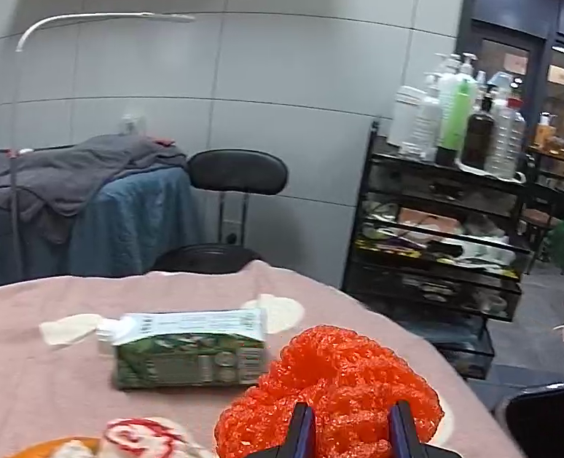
Query: Could you work out the distance between the chair seen at (235, 178) and the green milk carton seen at (188, 349)?
Result: 1.071 m or so.
Query: If you measured from the camera, would the green milk carton seen at (188, 349) or the chair seen at (235, 178) be closer?
Result: It looks like the green milk carton is nearer.
Query: At what distance from the camera does the surface at (215, 120) appear?
Result: About 1.452 m.
